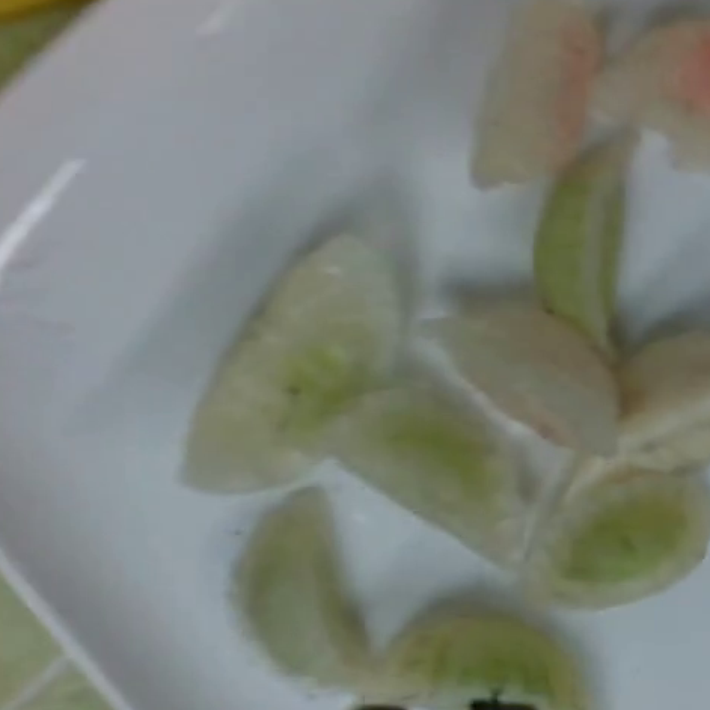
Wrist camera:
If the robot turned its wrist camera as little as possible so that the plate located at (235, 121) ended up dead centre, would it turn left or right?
left

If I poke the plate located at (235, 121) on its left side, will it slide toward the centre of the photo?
yes

